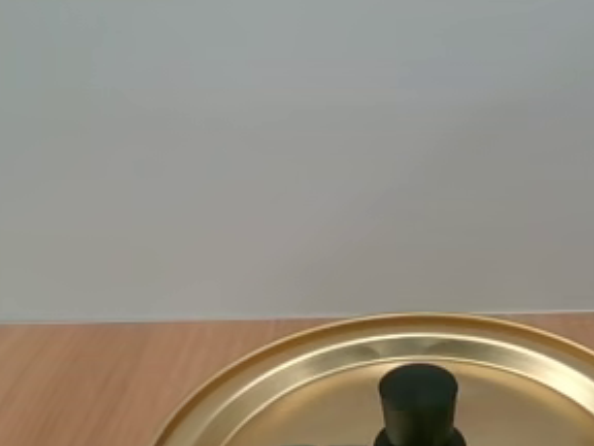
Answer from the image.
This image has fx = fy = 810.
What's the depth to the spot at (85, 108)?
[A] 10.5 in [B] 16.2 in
[B]

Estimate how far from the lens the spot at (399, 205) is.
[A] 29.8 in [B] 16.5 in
[B]

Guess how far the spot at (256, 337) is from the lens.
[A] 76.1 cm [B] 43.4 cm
[B]

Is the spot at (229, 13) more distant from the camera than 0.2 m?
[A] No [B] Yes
[B]

